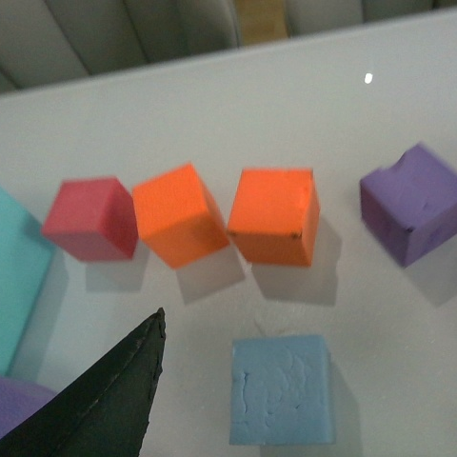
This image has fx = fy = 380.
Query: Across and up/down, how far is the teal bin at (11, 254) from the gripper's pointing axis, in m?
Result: Left by 0.257 metres; down by 0.125 metres.
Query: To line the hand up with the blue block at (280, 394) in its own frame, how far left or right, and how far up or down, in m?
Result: Left by 0.005 metres; down by 0.127 metres.
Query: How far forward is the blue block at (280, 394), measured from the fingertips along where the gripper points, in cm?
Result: 7.1 centimetres.
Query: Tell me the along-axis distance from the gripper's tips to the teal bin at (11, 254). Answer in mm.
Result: 219 millimetres.
